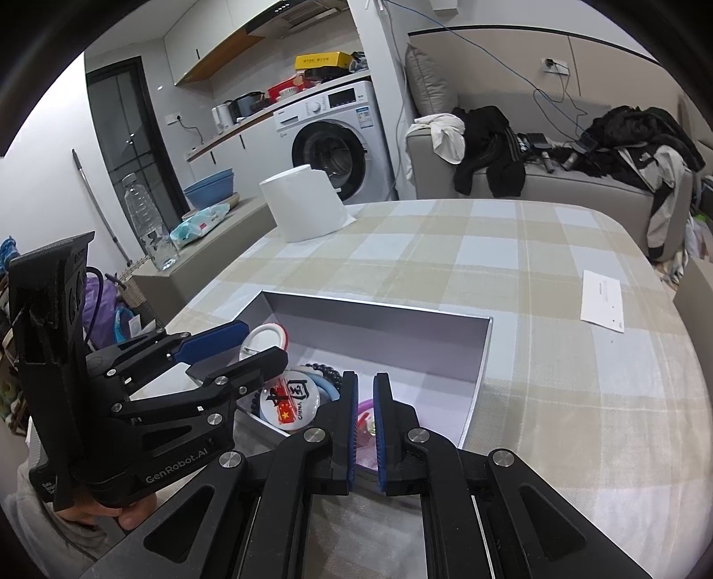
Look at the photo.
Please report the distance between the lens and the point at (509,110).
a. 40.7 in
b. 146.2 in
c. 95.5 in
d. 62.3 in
a

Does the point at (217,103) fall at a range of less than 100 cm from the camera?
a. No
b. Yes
a

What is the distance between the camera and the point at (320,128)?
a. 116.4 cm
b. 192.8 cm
a

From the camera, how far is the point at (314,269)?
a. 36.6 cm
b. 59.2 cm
a

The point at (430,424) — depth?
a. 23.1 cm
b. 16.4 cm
b

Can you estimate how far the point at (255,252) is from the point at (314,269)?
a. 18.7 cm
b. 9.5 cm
a

